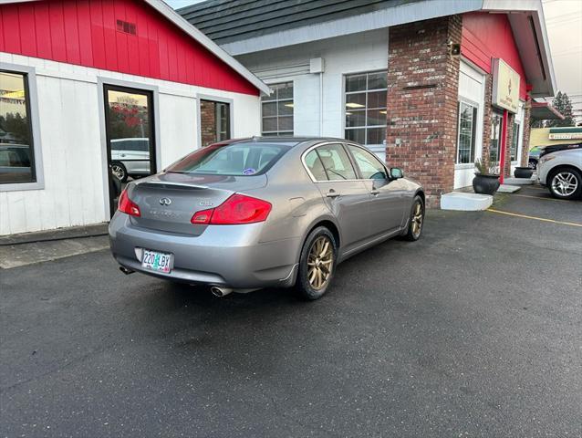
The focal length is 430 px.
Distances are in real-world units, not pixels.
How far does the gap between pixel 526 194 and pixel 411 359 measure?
11014 millimetres

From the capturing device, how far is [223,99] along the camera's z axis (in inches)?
368

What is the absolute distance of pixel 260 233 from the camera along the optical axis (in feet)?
10.5

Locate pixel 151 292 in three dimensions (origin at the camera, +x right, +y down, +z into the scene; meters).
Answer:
(-1.35, 0.71, 4.15)

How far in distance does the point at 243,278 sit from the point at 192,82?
649cm

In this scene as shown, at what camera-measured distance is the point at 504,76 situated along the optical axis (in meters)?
12.6

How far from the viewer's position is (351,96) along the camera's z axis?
10.6 metres

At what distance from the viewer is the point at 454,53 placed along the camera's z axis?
908 cm

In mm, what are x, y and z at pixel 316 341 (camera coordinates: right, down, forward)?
(186, 911, 3174)

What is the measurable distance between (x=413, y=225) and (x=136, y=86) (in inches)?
209

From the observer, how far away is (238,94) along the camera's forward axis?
962 cm

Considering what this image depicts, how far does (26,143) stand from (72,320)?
4.01 metres

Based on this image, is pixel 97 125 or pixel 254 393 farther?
pixel 97 125

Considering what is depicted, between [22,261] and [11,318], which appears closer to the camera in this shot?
[11,318]

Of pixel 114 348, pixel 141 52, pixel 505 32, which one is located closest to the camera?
pixel 114 348

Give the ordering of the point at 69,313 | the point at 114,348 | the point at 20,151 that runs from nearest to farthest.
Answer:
the point at 114,348, the point at 69,313, the point at 20,151

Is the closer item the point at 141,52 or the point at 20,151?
the point at 20,151

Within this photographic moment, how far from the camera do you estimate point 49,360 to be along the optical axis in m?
2.87

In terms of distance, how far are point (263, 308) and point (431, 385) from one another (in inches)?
64.5

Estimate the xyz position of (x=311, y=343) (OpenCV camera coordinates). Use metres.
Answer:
(0.15, 0.92, 3.15)

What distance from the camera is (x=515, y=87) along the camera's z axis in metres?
14.7

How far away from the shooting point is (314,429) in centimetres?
221

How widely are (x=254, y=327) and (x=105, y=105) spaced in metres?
5.42
